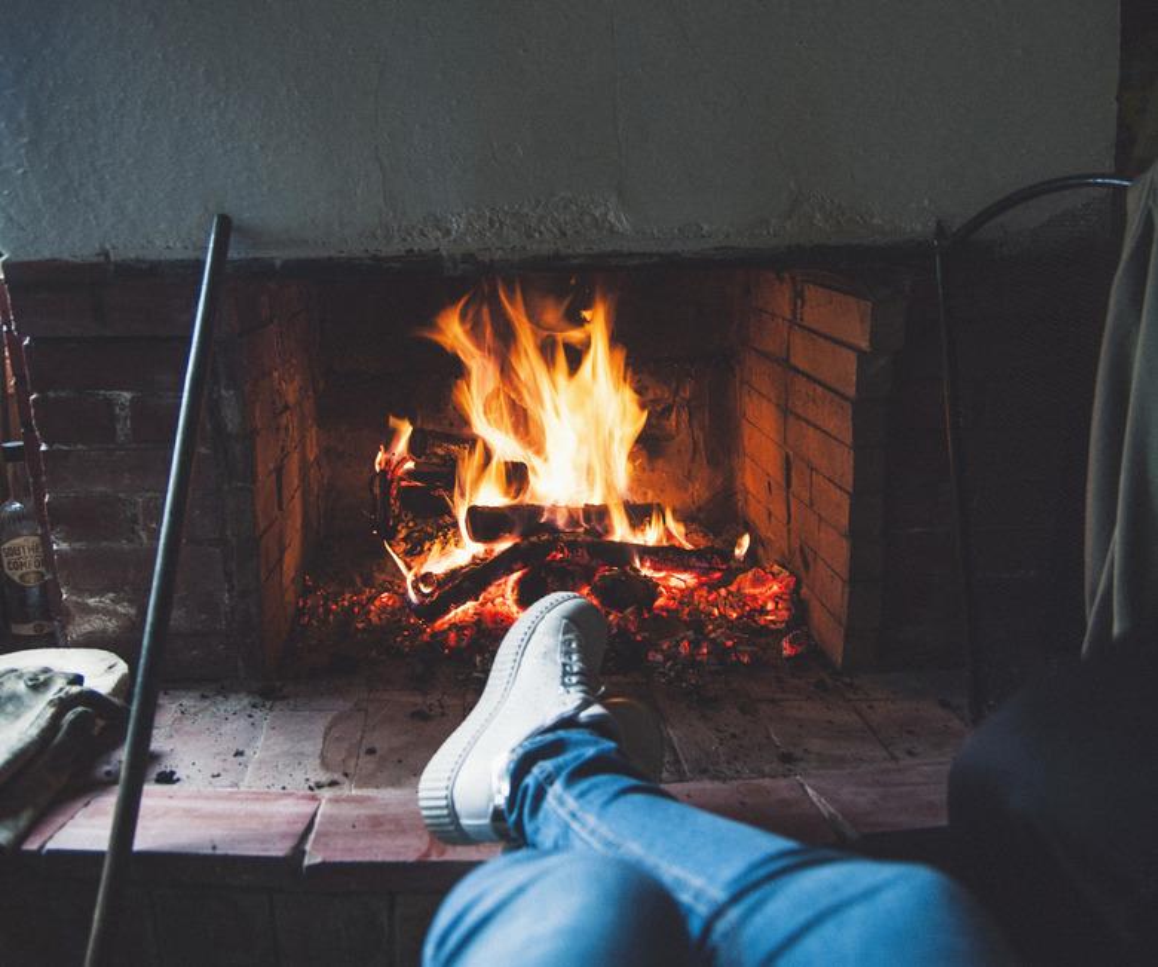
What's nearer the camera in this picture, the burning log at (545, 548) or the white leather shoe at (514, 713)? white leather shoe
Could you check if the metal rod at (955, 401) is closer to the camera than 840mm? No.
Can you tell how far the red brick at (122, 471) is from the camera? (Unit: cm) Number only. 147.7
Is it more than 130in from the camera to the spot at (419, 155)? No.
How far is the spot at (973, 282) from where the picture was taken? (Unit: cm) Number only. 146.7
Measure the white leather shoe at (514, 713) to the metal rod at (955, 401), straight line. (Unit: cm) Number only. 58.8
